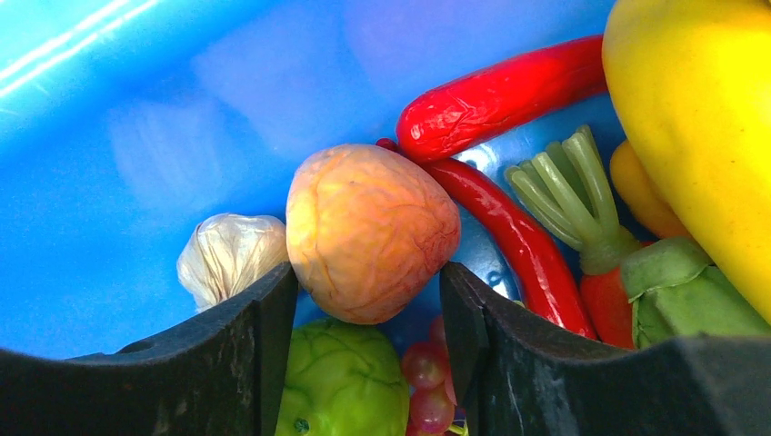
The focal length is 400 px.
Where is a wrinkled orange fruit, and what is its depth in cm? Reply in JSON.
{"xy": [373, 218], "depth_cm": 11.9}
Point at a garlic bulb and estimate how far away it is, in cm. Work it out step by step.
Pixel: (234, 250)
Opposite edges: (181, 282), (279, 220)
Size in pixels = √((279 - 181)² + (282 - 220)²) = 116 px
True size ≈ 4.5 cm
Distance from the camera = focal length × true size / size in pixels = 400 × 4.5 / 116 = 15.5 cm
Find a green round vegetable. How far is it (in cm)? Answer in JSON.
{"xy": [346, 390], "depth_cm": 13.0}
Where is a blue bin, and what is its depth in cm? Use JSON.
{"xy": [223, 122], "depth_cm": 17.4}
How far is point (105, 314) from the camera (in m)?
0.190
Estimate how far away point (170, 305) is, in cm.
18.7
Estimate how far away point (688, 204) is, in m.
0.096
